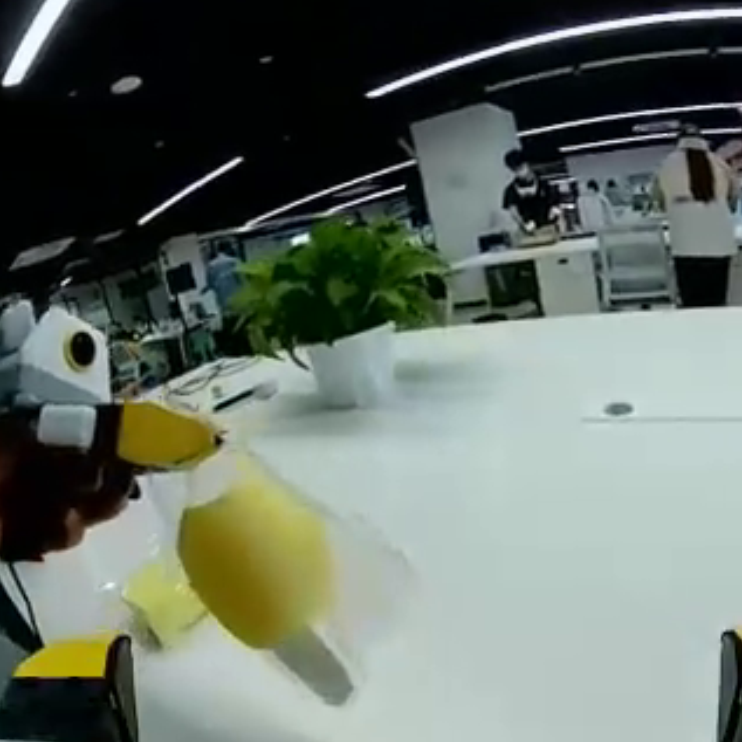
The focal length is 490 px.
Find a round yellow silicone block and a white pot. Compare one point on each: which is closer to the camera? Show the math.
Round yellow silicone block: at (253, 551), depth ≈ 18.1 cm
White pot: at (354, 368), depth ≈ 81.8 cm
Compare the depths: 18.1 < 81.8
Closer to the camera: round yellow silicone block
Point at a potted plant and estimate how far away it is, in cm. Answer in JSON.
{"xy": [333, 298], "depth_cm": 71.4}
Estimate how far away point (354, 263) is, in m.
0.756
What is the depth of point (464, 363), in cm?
98.9
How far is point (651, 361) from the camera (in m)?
0.764
